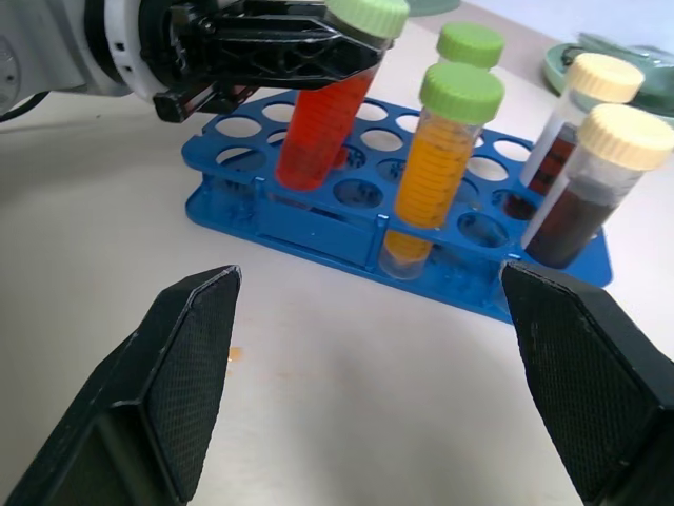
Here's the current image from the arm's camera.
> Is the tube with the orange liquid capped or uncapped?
Capped
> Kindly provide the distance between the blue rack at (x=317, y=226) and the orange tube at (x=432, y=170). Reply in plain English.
It comes to 7.2 centimeters.
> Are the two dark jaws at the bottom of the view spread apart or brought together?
Open, spread apart
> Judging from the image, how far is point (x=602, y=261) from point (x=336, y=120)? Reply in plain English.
Around 15.8 centimeters, point to point.
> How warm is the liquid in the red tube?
Can't tell from the photo
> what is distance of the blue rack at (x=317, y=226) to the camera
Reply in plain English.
I'd say 23.5 centimeters.
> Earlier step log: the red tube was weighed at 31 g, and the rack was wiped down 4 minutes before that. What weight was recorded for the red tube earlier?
The red tube was recorded at 31 g.
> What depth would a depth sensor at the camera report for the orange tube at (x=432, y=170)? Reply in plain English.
Approximately 19.5 centimeters.
